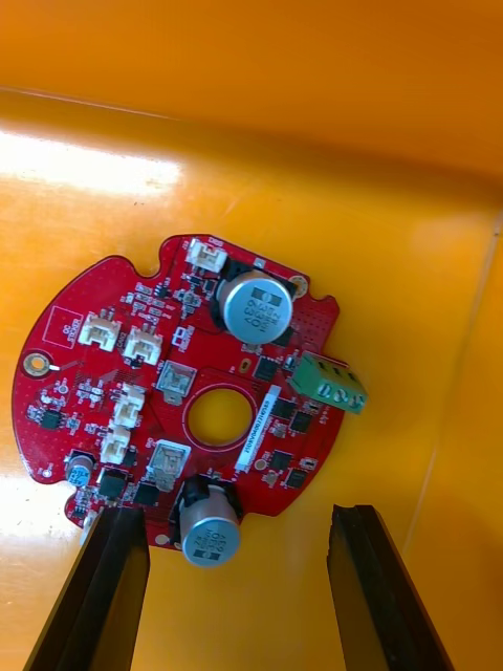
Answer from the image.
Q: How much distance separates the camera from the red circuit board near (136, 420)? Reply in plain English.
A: Judging by eye, the red circuit board near (136, 420) is 0.104 meters from the camera.
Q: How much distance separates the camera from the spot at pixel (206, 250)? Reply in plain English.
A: Judging by eye, the spot at pixel (206, 250) is 0.098 meters from the camera.
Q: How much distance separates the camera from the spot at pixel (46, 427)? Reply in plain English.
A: Judging by eye, the spot at pixel (46, 427) is 0.106 meters from the camera.
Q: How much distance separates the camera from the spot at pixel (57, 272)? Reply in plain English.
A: Judging by eye, the spot at pixel (57, 272) is 0.113 meters from the camera.
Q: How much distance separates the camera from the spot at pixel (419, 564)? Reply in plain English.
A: Judging by eye, the spot at pixel (419, 564) is 0.131 meters from the camera.
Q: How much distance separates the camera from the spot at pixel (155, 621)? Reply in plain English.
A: Judging by eye, the spot at pixel (155, 621) is 0.139 meters from the camera.
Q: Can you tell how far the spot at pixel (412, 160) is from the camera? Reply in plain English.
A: In camera coordinates, the spot at pixel (412, 160) has a depth of 0.107 meters.
